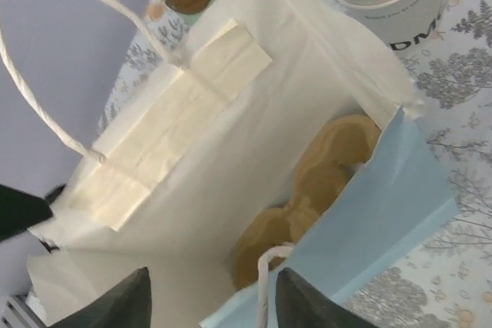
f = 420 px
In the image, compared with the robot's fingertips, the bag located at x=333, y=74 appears higher.
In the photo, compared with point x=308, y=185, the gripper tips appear lower.
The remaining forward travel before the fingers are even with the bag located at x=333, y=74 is 20.2 centimeters.
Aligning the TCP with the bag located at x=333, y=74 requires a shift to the right.
